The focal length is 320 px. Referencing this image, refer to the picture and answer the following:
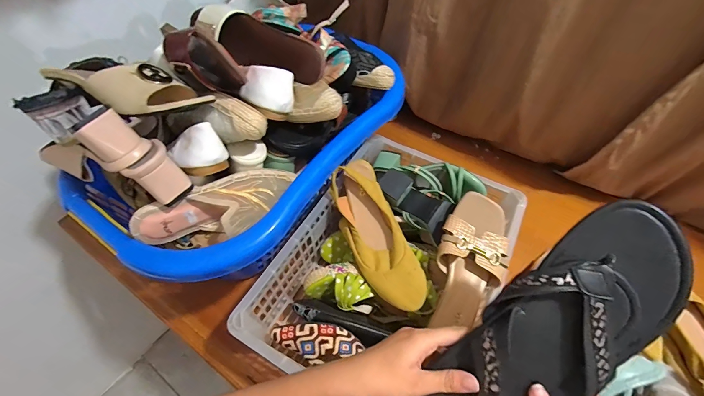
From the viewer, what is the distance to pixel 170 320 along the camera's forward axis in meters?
0.574

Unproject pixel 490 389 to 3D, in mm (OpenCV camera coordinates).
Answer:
(120, 166, 274)

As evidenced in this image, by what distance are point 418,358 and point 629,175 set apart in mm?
673

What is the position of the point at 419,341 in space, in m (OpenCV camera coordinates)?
(0.064, 0.137, 0.302)

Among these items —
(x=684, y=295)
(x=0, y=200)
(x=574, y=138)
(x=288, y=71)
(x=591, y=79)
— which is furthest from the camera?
(x=0, y=200)

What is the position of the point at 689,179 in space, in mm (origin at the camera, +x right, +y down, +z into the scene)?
(689, -38, 645)

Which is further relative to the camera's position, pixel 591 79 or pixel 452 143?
pixel 452 143

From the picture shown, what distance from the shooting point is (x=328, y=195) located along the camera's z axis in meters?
0.565

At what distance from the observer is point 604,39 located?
0.510 meters

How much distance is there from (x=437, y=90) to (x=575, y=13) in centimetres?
28.1

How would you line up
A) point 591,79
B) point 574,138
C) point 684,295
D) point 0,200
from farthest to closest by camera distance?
point 0,200
point 574,138
point 591,79
point 684,295

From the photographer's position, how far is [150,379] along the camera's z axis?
1169mm

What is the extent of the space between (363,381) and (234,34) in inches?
19.60

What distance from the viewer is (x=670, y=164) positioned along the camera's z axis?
0.608m

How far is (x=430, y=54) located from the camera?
26.42 inches

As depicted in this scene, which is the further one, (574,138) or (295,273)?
(574,138)

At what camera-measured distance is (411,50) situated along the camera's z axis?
674 mm

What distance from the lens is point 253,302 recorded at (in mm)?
461

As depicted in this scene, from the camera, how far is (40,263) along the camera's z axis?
960mm

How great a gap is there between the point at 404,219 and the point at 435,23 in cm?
39.0

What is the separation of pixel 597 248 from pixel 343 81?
17.23 inches

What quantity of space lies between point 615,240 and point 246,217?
41.6 cm

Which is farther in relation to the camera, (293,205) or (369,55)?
(369,55)
